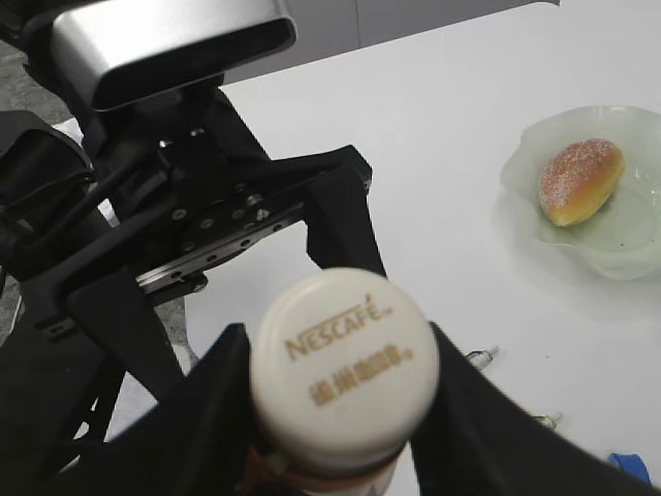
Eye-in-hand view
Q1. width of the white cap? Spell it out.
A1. three centimetres

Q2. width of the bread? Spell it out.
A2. seven centimetres

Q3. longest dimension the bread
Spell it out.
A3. eleven centimetres

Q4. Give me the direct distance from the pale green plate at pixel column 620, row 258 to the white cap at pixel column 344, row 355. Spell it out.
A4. fifty-two centimetres

